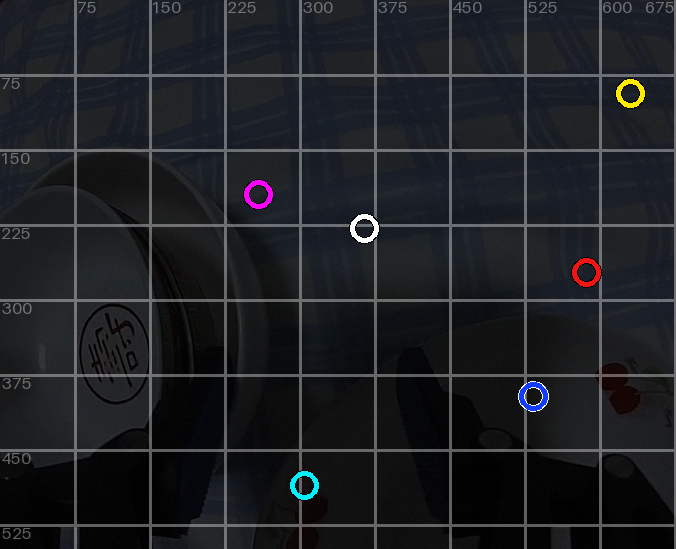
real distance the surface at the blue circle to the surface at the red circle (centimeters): 5.9
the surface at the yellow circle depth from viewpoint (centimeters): 18.3
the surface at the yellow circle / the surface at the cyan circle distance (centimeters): 24.7
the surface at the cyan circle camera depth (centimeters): 14.1
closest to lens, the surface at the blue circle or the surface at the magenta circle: surface at the blue circle
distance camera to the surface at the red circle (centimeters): 16.6
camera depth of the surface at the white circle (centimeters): 17.3
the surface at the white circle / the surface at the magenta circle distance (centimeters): 4.7
